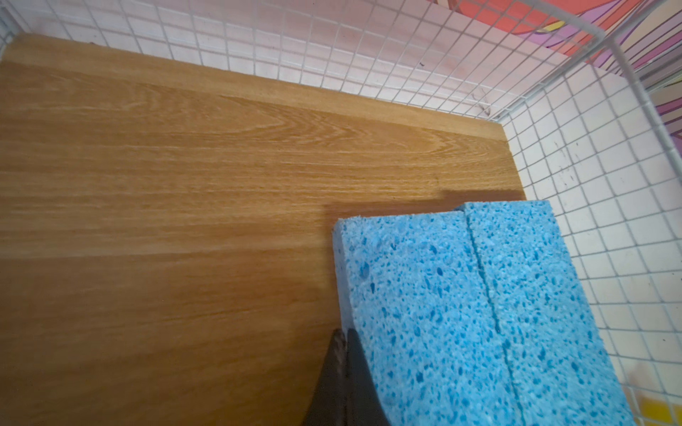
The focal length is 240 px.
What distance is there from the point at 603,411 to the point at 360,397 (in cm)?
14.1

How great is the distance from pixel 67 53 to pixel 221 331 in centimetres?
13.0

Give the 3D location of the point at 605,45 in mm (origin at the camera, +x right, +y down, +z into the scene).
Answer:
(152, -89, 138)

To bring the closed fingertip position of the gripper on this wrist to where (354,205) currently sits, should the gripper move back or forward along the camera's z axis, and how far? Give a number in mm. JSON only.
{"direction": "forward", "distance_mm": 32}

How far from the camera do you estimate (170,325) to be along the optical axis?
0.086 metres

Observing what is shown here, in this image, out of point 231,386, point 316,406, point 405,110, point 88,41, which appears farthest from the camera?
point 405,110

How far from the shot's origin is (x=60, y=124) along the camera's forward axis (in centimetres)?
9.4

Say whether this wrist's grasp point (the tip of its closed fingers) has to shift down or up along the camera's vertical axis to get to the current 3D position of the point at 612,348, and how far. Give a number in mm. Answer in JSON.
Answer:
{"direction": "down", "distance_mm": 21}

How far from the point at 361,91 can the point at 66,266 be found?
159 mm

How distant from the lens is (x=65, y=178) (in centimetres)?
8.9

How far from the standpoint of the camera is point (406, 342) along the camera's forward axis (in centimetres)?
9.7

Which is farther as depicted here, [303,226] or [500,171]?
[500,171]

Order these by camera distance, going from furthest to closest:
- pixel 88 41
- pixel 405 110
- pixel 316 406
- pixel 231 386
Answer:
pixel 405 110
pixel 88 41
pixel 231 386
pixel 316 406

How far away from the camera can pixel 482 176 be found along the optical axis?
0.555ft

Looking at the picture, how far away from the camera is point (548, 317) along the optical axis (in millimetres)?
122

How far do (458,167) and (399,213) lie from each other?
0.062 metres

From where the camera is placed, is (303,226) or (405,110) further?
(405,110)

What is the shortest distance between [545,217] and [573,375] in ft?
0.260

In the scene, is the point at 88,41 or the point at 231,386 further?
the point at 88,41

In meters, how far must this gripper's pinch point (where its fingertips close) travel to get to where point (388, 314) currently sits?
0.022

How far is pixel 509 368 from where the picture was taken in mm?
107

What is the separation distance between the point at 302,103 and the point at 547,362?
17.5 centimetres

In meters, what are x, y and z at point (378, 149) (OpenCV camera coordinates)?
(0.021, -0.034, 0.144)

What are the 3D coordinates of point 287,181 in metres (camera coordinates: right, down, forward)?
(-0.028, -0.013, 0.118)

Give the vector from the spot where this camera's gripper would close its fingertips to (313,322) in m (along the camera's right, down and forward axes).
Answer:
(-0.012, -0.005, 0.008)

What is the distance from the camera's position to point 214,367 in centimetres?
8.7

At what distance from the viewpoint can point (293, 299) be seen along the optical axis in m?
0.102
